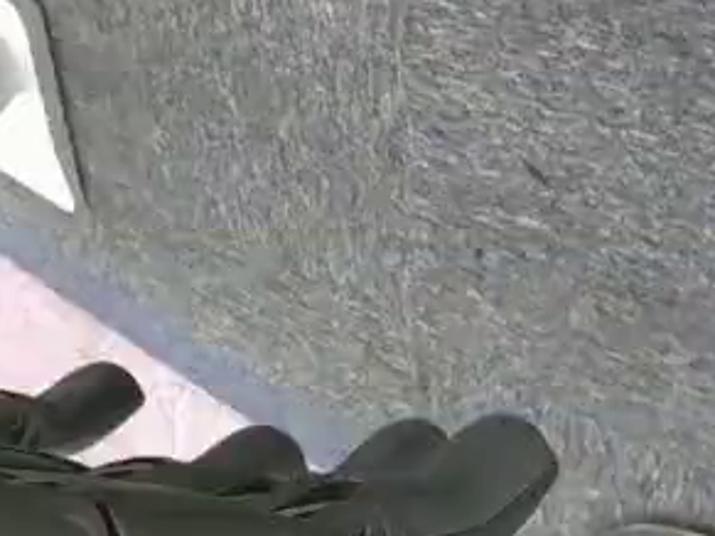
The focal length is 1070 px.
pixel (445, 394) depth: 110 centimeters
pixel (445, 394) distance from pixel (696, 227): 38 centimeters
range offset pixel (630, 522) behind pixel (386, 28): 17 centimeters
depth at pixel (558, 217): 86 centimeters
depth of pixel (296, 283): 115 centimeters
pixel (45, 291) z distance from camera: 160 centimeters
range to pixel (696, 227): 78 centimeters
